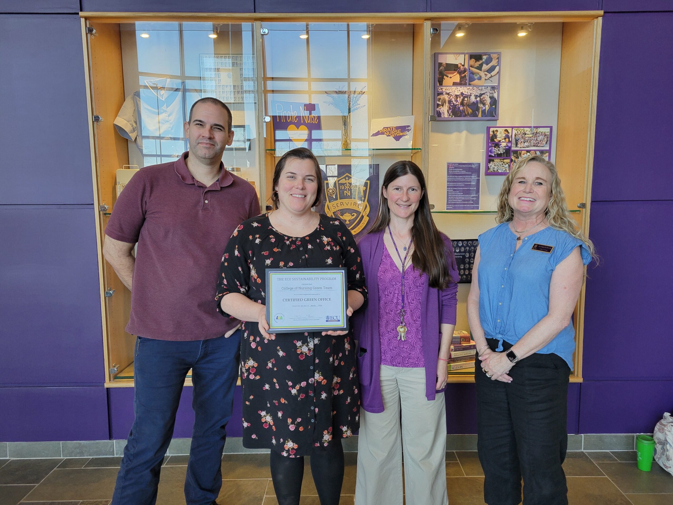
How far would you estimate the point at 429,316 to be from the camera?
1894 millimetres

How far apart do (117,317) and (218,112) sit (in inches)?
63.5

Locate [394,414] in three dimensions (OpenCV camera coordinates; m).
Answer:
(0.27, 0.76, 1.95)

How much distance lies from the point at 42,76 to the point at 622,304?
394cm

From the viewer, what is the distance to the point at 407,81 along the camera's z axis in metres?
2.93

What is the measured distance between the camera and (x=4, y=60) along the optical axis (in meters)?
2.53

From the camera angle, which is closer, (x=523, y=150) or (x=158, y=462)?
(x=158, y=462)

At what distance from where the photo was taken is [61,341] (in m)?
2.69

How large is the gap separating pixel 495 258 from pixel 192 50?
2.37m

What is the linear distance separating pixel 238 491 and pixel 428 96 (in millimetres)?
2653

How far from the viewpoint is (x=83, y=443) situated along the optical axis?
9.06 ft

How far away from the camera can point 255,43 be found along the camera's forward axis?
2596 mm

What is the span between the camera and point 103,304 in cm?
265

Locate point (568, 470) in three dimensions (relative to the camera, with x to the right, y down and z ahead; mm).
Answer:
(1467, 1379, 2627)

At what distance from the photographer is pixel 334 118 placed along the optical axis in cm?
283

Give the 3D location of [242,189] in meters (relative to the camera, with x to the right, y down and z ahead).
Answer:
(-0.48, -0.32, 2.12)

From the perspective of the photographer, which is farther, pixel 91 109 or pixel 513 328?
pixel 91 109

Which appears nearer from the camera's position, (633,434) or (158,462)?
(158,462)

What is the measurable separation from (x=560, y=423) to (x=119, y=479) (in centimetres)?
201

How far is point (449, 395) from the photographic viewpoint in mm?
2801

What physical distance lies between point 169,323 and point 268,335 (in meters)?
0.61
